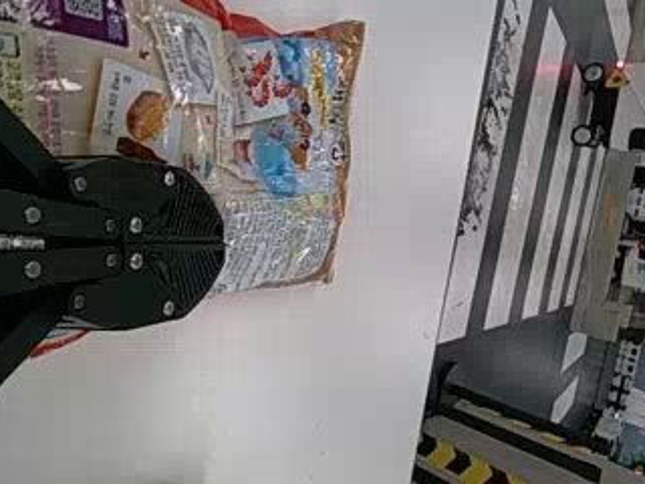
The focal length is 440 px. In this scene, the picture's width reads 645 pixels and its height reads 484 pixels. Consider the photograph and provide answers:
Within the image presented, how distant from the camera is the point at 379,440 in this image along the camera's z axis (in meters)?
0.480

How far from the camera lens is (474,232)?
2.487 m

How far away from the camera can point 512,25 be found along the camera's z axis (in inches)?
93.48

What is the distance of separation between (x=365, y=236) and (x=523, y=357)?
164.35 inches

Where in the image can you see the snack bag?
(279,236)

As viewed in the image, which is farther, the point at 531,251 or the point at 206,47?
the point at 531,251

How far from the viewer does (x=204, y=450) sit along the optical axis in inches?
11.68

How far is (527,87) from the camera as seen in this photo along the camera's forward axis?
273.0cm

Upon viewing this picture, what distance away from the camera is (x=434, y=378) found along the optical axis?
2.379 m

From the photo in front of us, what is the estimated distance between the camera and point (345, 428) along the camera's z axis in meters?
0.423

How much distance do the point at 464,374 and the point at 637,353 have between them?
39.717 ft

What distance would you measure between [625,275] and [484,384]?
594.1 cm

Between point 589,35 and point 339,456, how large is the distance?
14.699 feet

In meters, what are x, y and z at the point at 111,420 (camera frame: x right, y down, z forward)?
(-0.113, 0.096, 0.245)

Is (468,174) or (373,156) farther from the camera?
(468,174)

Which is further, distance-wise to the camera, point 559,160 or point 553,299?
point 553,299

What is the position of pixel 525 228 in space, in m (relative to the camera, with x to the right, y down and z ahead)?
(1.556, -0.101, 3.237)

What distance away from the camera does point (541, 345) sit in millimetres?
4492
